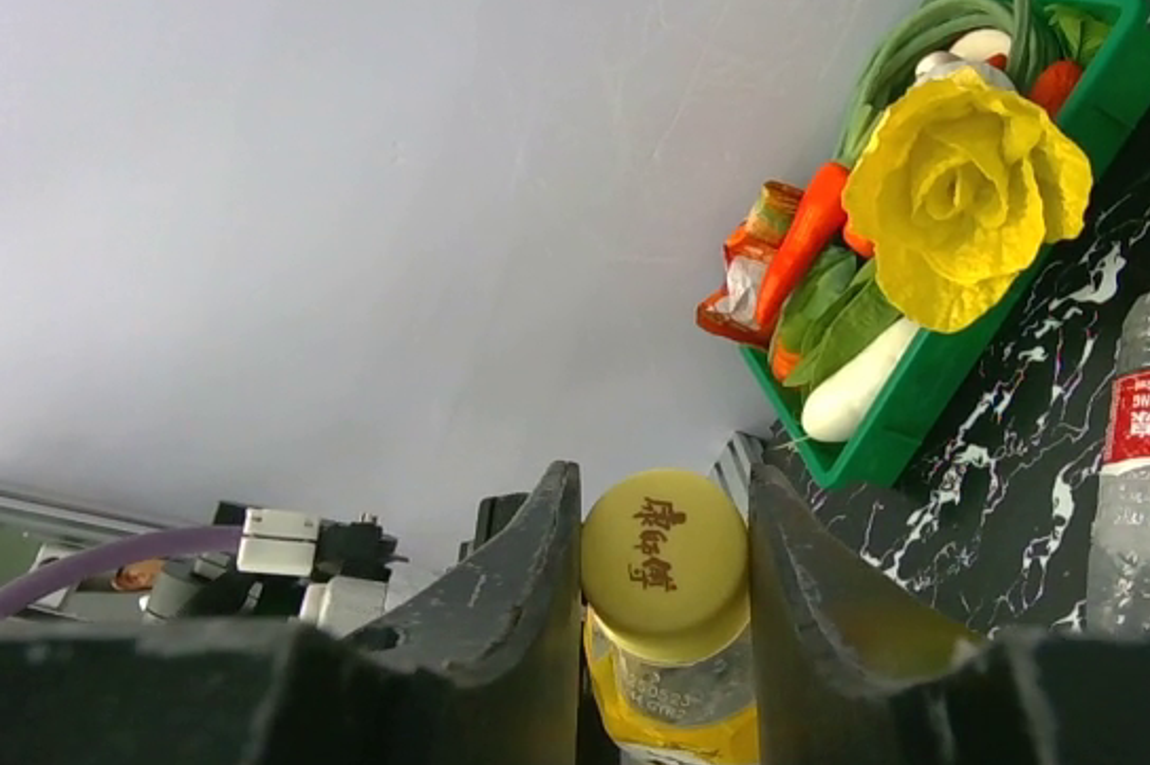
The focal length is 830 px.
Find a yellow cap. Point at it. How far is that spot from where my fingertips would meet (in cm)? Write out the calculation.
Where the fingertips would meet: pixel (674, 486), depth: about 14.9 cm
Yellow cap: pixel (664, 533), depth: about 12.7 cm
Forward = object depth - fingertip depth = 12.7 - 14.9 = -2.2 cm
Right of the fingertips: about -0.1 cm
Down from the fingertips: about 0.4 cm
Straight-line distance = sqrt(forward^2 + right^2 + down^2) = sqrt((-2.2)^2 + (-0.1)^2 + 0.4^2) = 2.2 cm
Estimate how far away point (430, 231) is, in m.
0.716
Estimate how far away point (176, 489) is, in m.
0.800
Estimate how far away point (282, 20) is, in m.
0.614
